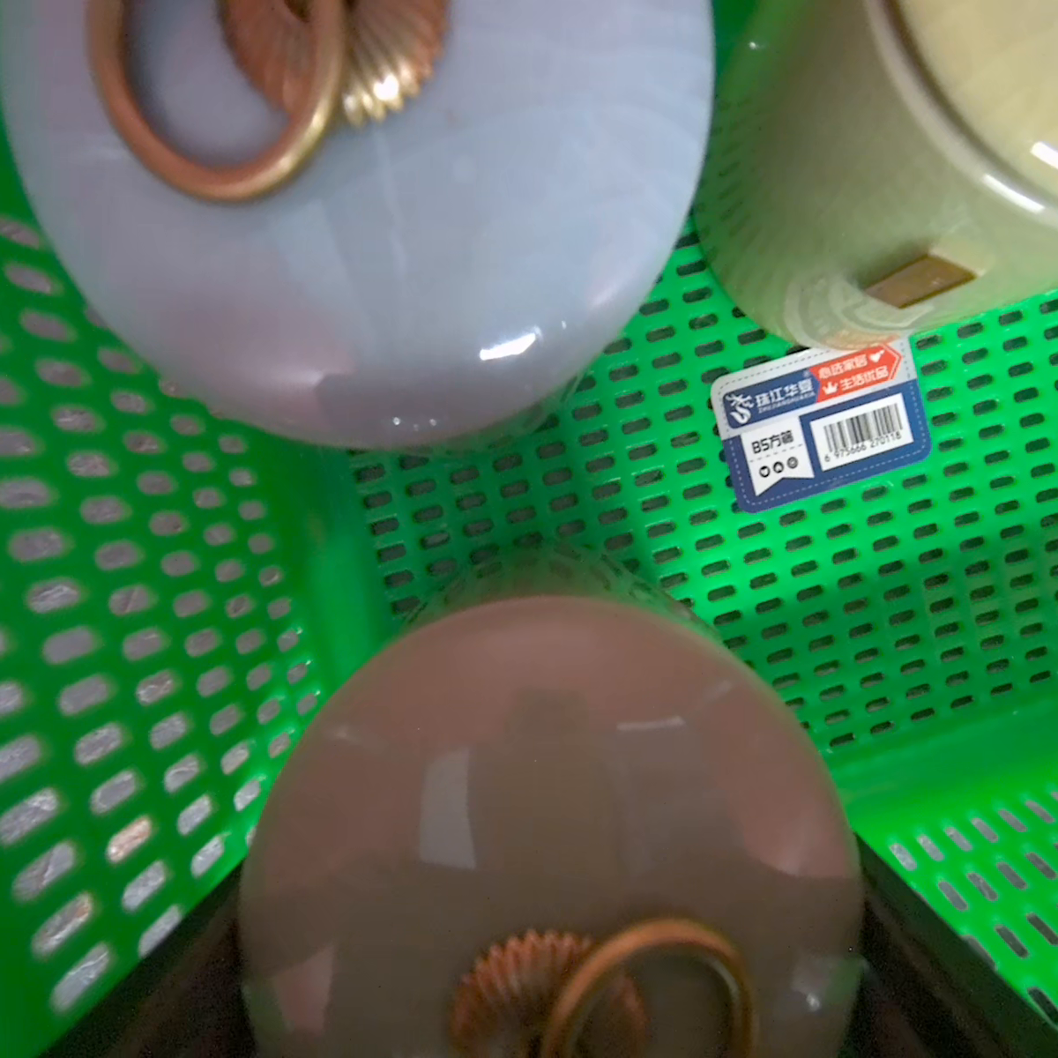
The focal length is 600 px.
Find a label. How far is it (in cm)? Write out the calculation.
Location: (822, 416)
Opposite edges: (725, 449), (918, 388)
Size in the image = sqrt((918 - 725)^2 + (449 - 388)^2) = 202 px
True size: about 5.4 cm
Depth = focal length * true size / size in the image = 600 * 5.4 / 202 = 16.0 cm
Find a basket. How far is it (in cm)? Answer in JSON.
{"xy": [58, 592], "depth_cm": 8.8}
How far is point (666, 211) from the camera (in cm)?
6.8
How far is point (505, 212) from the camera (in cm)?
6.2
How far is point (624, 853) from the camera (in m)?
0.07
